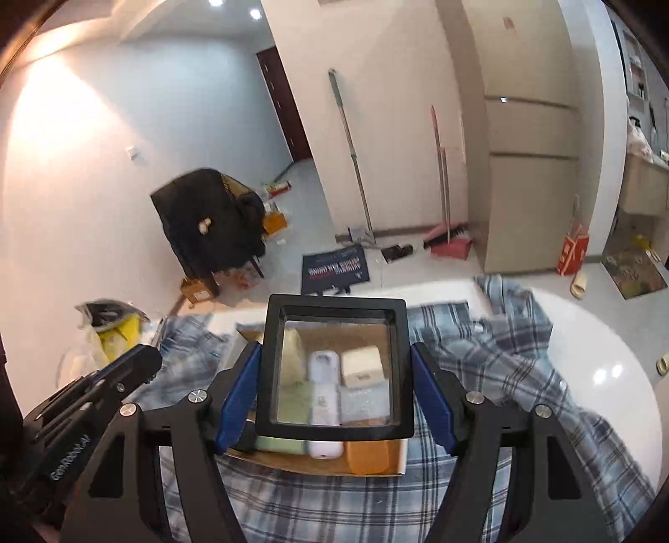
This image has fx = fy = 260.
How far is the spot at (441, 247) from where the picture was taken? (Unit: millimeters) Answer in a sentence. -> The estimated depth of the spot at (441, 247) from the camera is 1470 mm.
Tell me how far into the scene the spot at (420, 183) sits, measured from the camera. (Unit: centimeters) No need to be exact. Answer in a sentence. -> The depth of the spot at (420, 183) is 146 cm.
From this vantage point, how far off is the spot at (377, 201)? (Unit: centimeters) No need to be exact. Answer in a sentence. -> The spot at (377, 201) lies at roughly 161 cm from the camera.
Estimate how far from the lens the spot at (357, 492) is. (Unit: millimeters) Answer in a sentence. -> From the lens, the spot at (357, 492) is about 201 mm away.
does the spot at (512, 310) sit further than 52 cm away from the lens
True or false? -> False.
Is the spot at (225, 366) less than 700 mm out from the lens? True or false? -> True.
